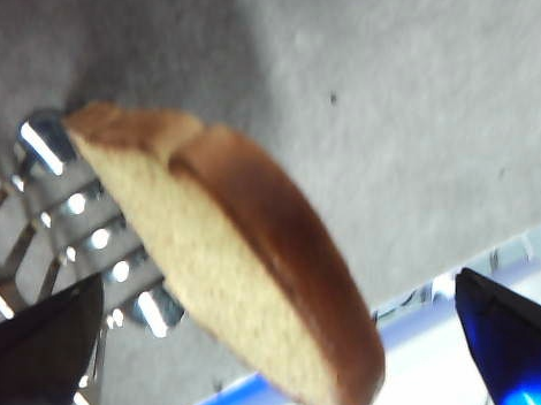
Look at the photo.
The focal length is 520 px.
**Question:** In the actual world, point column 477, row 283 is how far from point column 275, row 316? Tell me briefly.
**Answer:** The distance is about 5.9cm.

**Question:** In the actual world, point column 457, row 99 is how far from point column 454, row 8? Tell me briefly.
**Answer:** The distance is about 5.0cm.

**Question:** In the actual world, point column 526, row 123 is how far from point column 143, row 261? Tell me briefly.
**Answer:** The distance is about 24.2cm.

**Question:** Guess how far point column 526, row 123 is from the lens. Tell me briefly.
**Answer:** Depth: 32.0cm.

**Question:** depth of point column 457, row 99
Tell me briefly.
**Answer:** It's roughly 29.8cm from the lens.

